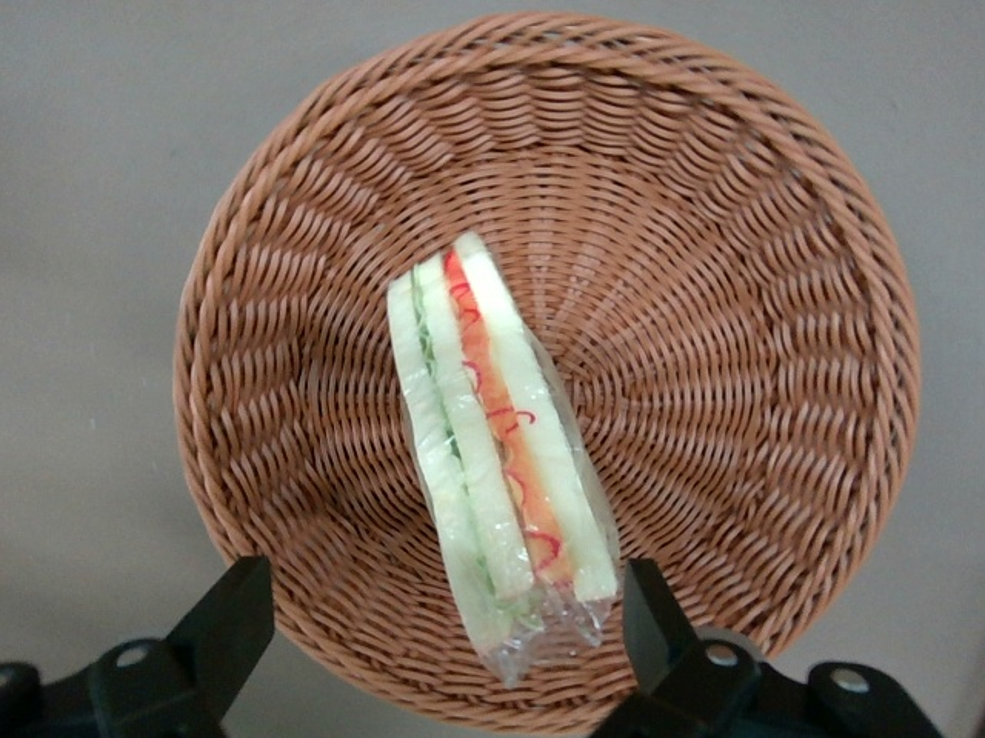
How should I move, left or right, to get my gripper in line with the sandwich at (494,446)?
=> right
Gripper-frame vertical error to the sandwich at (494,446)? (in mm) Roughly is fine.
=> up by 23 millimeters
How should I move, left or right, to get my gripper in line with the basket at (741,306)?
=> right
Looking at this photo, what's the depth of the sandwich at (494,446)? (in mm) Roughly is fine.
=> 198 millimeters
